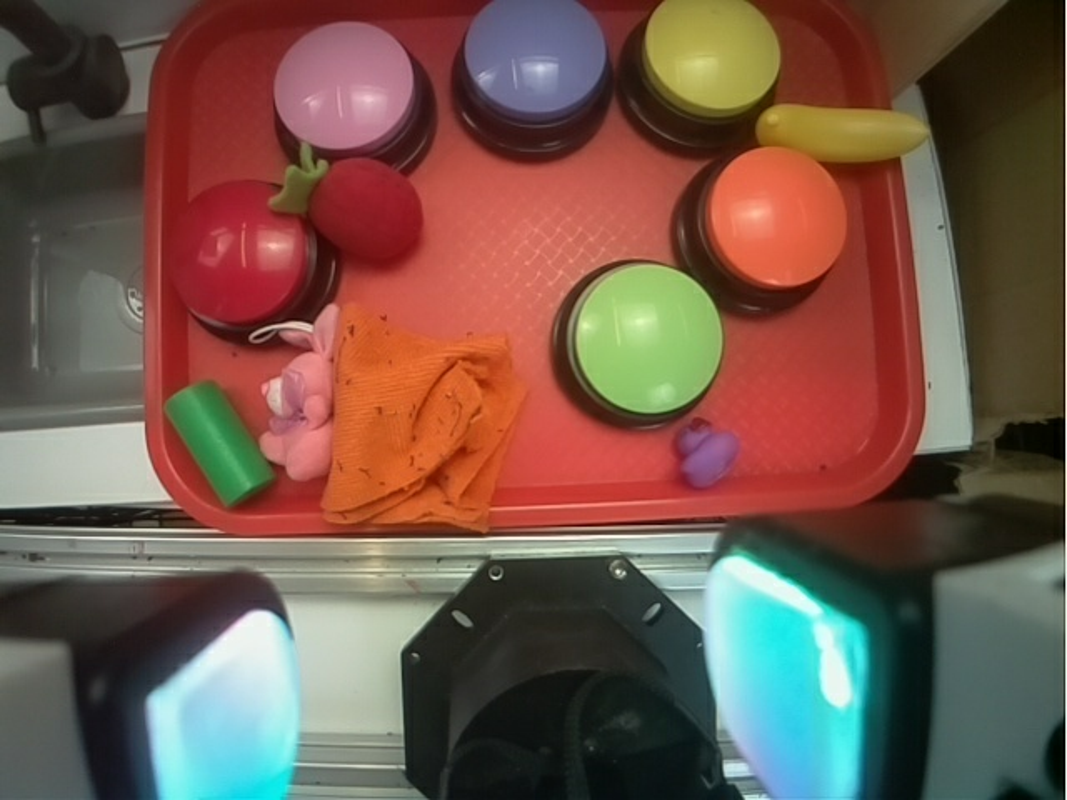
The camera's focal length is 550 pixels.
Query: Give your best guess for how wide the crumpled orange woven cloth is. (in inches) Digits only.
Result: 3.4
Query: In this picture, how far from the camera is the crumpled orange woven cloth? (in inches) Digits only.
Result: 10.1
Query: Please tell me the depth of the orange button as seen from the camera. (in inches) Digits only.
Result: 10.6
Query: Please report the distance between the lens and the red tray. (in inches) Digits only.
Result: 11.6
